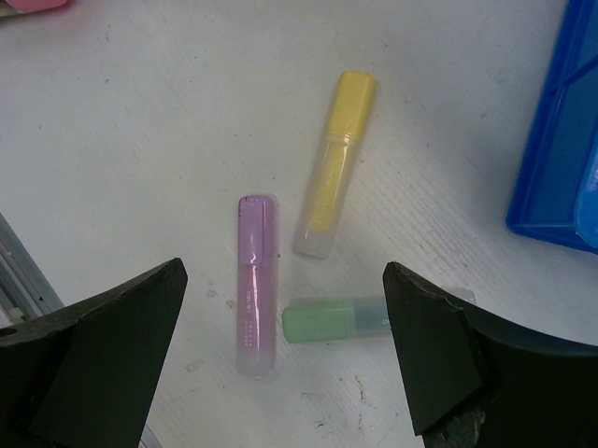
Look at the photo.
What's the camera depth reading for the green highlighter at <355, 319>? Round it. Approximately 0.22 metres.
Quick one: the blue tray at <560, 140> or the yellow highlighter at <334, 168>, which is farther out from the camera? The more distant is the yellow highlighter.
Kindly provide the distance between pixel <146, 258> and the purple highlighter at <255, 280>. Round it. Approximately 0.09 metres.
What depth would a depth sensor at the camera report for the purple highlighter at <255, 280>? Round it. Depth: 0.23 metres.
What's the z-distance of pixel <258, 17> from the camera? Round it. Approximately 0.25 metres.
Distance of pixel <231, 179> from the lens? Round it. It's roughly 0.25 metres from the lens.
